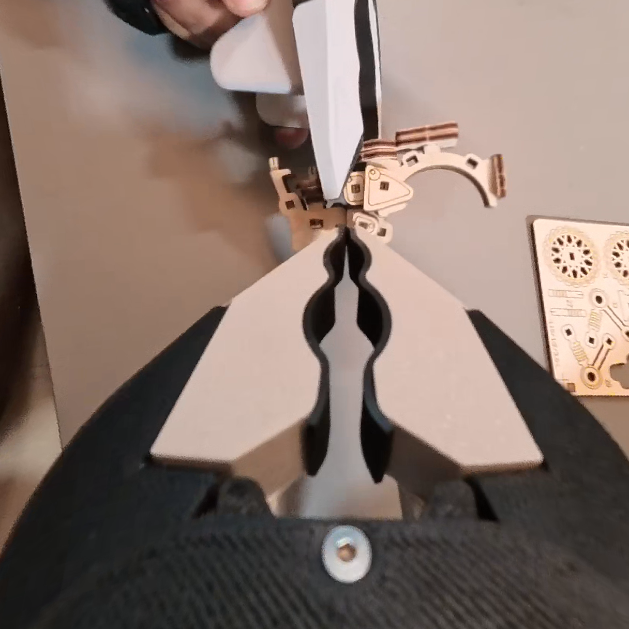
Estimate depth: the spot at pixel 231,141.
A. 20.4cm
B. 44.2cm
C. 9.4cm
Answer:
A
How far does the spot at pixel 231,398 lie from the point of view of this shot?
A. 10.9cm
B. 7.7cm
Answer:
B
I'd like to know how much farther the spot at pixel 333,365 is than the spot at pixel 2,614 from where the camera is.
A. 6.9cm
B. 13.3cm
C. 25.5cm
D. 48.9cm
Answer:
B
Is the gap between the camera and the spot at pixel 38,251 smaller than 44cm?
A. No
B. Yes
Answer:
B
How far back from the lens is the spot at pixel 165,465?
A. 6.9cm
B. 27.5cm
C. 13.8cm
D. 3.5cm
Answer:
A
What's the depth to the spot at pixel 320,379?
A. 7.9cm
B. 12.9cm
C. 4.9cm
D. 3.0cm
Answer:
A
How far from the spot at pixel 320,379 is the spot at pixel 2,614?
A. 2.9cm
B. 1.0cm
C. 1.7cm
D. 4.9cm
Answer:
D
